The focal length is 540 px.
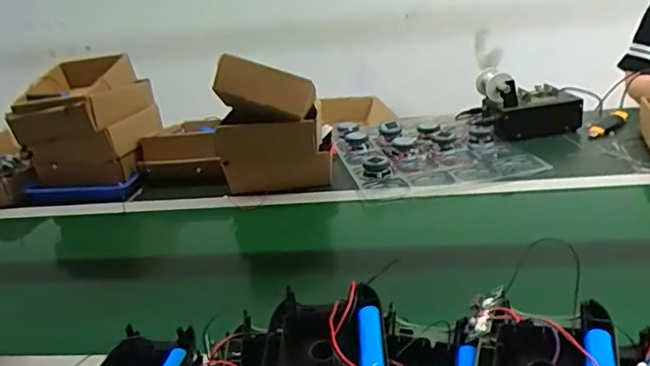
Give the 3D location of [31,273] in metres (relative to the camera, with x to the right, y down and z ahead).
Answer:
(-0.479, 0.147, 0.872)

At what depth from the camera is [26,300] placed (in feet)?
2.71

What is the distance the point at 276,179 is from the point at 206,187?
155 millimetres

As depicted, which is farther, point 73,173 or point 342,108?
point 342,108

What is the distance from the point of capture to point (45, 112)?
1.07 m

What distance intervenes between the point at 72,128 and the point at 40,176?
134 millimetres

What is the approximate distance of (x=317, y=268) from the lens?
821 millimetres

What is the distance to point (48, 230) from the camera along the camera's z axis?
1.15m

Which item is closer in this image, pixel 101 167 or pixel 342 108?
pixel 101 167

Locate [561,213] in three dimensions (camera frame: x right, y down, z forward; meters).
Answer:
(0.413, 0.053, 0.936)

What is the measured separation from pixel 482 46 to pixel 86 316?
6.682 feet

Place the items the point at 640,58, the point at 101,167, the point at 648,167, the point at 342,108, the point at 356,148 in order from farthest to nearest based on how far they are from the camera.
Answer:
the point at 342,108, the point at 640,58, the point at 356,148, the point at 101,167, the point at 648,167

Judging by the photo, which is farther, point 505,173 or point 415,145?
point 415,145

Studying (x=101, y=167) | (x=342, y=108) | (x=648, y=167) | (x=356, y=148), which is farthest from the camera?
(x=342, y=108)

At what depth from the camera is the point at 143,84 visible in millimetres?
1197

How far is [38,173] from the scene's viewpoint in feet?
3.66

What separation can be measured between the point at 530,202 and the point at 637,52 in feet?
2.74

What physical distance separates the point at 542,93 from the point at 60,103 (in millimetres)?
1005

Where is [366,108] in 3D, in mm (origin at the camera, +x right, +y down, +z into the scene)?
(192, -342, 2459)

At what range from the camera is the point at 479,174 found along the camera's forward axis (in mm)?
1010

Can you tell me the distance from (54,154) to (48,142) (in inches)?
1.03

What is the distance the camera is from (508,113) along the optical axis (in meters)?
1.15

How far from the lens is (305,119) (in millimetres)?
1002
